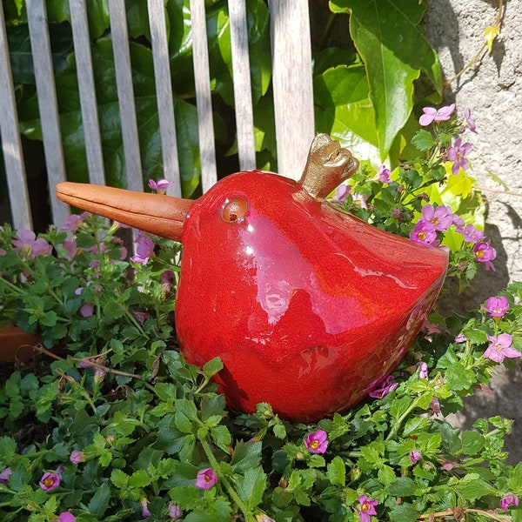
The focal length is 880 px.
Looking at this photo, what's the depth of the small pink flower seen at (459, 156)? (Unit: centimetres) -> 50.0 cm
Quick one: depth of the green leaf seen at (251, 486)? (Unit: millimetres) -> 361 mm
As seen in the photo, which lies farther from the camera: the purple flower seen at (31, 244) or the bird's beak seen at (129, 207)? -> The purple flower
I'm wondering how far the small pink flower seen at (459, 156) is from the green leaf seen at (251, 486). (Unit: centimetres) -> 23.8 cm
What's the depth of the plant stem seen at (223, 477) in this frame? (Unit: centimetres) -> 37.2 cm
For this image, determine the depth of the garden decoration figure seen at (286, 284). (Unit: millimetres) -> 403 mm
